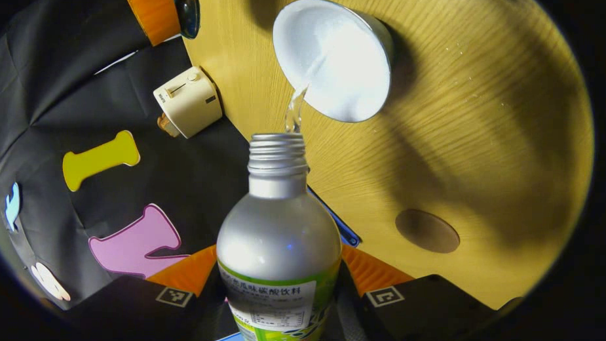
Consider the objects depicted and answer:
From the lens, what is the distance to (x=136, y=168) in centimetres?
39.6

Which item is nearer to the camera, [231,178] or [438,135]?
[438,135]

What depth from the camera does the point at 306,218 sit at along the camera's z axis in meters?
0.088

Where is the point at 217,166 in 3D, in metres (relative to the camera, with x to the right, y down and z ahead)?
(-0.208, -0.007, 0.479)

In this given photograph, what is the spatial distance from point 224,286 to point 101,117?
0.670 metres

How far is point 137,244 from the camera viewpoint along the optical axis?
30.7 centimetres

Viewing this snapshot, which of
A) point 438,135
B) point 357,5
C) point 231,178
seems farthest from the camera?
point 231,178

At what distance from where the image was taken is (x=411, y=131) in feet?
0.390

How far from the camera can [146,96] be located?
1.558 ft

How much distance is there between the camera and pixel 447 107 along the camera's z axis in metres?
0.084

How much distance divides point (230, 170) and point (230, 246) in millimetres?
429

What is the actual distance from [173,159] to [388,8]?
53.0 cm

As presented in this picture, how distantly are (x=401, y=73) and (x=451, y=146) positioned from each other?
5.6 centimetres

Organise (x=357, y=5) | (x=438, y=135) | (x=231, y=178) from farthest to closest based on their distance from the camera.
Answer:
(x=231, y=178) → (x=438, y=135) → (x=357, y=5)

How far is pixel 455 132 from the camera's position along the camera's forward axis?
91mm

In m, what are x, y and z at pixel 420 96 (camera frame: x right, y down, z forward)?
(0.065, -0.042, 0.093)

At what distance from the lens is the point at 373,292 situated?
0.250 ft

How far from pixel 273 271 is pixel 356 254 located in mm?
61

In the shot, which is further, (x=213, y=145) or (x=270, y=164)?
(x=213, y=145)

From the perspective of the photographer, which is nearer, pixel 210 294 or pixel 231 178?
pixel 210 294

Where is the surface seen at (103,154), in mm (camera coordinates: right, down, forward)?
(-570, -31, 399)

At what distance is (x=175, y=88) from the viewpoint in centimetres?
39.5
